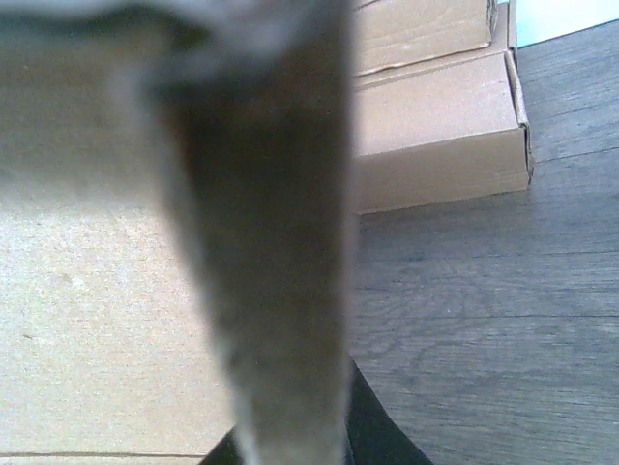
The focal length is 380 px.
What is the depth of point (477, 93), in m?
0.255
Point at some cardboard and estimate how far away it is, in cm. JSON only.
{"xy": [398, 33], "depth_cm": 30.5}
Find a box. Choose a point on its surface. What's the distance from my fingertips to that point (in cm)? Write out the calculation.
Where the fingertips would meet: pixel (313, 369), depth ≈ 9.5 cm
Box: pixel (441, 125), depth ≈ 24.8 cm
Ahead = object depth − fingertip depth = 24.8 − 9.5 = 15.3 cm
Right of the fingertips ≈ 8.7 cm
Down from the fingertips ≈ -10.5 cm
Total distance = √(ahead² + right² + down²) = √(15.3² + 8.7² + (-10.5)²) = 20.5 cm
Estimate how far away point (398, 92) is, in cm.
29.5
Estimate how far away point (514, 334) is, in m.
0.194
